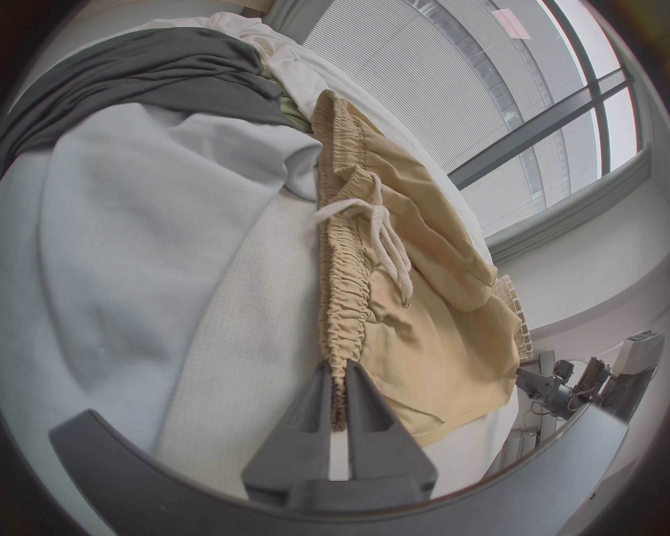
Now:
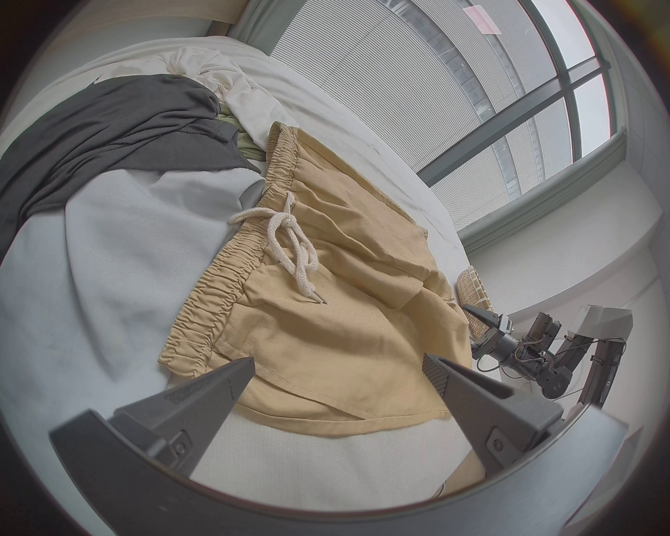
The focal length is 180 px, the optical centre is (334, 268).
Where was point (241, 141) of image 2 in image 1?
[284, 106]
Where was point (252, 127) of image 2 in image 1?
[297, 93]
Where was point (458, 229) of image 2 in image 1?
[484, 236]
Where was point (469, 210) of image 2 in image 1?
[496, 217]
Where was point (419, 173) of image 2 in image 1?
[448, 175]
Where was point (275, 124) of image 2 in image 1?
[325, 92]
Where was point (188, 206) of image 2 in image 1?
[218, 158]
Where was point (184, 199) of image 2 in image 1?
[213, 147]
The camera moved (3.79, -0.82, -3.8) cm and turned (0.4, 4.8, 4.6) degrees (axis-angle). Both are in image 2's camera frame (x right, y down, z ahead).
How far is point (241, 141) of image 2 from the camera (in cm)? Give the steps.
Same point in image 1: (284, 106)
Lens distortion: too large to triangulate
Depth ≈ 18.6 cm
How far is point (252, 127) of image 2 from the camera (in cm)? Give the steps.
Same point in image 1: (297, 93)
Lens distortion: too large to triangulate
Depth ≈ 18.9 cm
